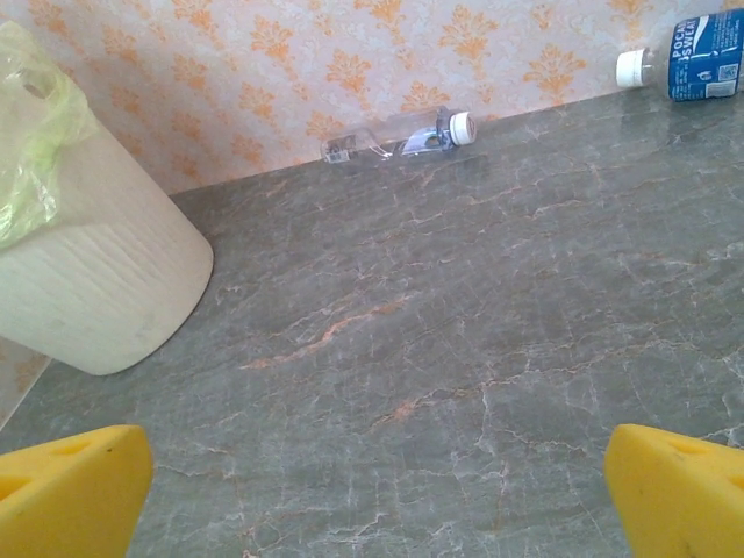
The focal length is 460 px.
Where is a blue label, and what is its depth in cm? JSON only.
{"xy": [709, 41], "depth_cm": 35.3}
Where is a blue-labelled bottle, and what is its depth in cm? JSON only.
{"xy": [433, 130], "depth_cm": 48.6}
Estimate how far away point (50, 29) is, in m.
0.59
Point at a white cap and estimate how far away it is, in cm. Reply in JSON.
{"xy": [463, 130], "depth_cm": 46.3}
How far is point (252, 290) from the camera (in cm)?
51.2
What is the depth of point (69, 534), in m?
0.07
